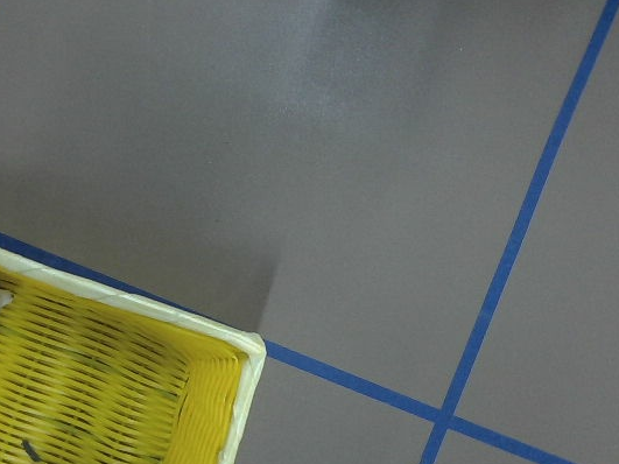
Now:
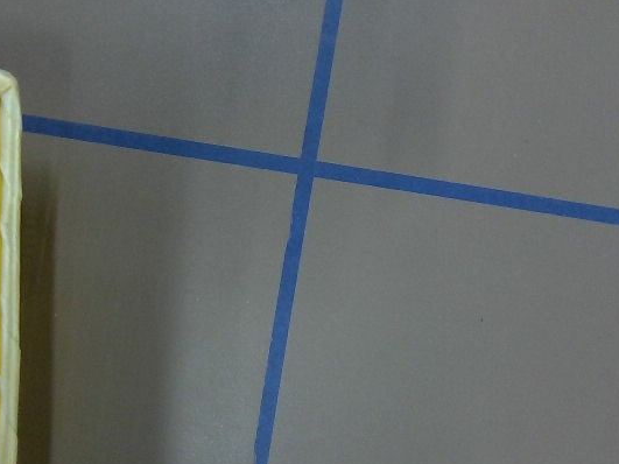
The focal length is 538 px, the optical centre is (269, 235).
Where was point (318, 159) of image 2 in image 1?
[455, 414]
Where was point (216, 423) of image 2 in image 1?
out of view
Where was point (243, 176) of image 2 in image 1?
[389, 415]
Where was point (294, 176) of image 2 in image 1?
[431, 424]
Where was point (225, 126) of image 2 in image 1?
[384, 369]
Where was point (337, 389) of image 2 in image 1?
out of view
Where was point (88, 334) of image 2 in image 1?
out of view
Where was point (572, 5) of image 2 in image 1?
out of view
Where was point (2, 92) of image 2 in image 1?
[253, 354]
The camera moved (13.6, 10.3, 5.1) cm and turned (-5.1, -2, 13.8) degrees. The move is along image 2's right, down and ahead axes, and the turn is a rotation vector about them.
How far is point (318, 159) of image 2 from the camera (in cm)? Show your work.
Match in image 1: (455, 414)
Lens distortion: small
Without the rotation = (455, 414) rotated by (5.1, 2, -13.8) degrees = (503, 314)
Parallax in x = 503 - 318 = 185 px
Pixels from centre = 503 - 269 = 234 px
Depth = (focal length · move right - pixels from centre · move ahead) / parallax = (538 · 13.6 - 234 · 5.1) / 185 = (7316.8 - 1193.4) / 185 = 6123.4 / 185 = 33.1 cm
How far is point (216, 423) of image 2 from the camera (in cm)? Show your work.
Match in image 1: out of view, so can't triangulate
Depth ≈ 33.7 cm
